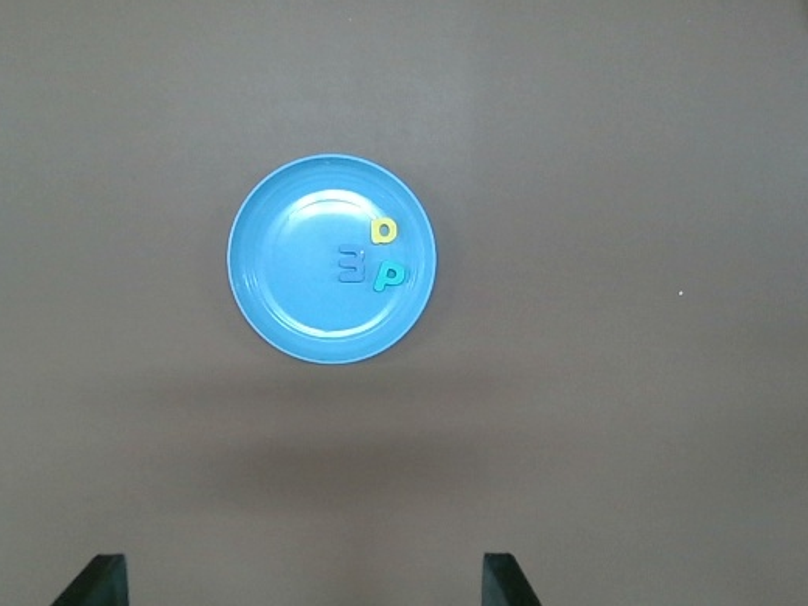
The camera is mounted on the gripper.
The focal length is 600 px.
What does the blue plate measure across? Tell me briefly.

Best guess: 19.7 cm.

